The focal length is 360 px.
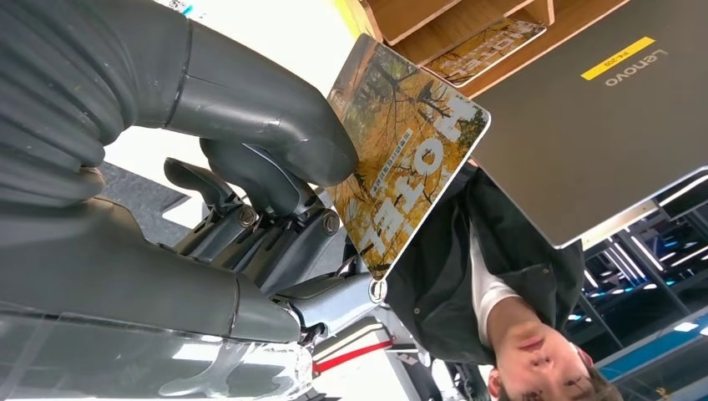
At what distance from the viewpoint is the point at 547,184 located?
1.099 ft

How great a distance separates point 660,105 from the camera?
0.33 m

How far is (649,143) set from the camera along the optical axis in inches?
12.41

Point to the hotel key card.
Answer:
(405, 154)

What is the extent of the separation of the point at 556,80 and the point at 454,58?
9.83 inches

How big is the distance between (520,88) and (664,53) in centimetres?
13.2

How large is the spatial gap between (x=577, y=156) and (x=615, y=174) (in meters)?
0.04

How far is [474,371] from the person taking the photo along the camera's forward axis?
184.7 cm

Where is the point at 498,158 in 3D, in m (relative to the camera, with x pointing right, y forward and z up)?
(0.151, 0.372, 0.049)

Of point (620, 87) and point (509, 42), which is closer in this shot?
point (509, 42)

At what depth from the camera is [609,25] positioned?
1.322 ft

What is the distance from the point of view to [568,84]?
15.07 inches

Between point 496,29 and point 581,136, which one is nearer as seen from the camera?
point 496,29

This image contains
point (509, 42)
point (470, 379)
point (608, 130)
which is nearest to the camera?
point (509, 42)

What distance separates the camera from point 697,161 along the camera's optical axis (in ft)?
0.96

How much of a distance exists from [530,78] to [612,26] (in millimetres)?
105

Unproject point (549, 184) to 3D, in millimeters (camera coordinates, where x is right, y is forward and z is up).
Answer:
(184, 334, 20)

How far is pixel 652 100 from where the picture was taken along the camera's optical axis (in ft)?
1.10
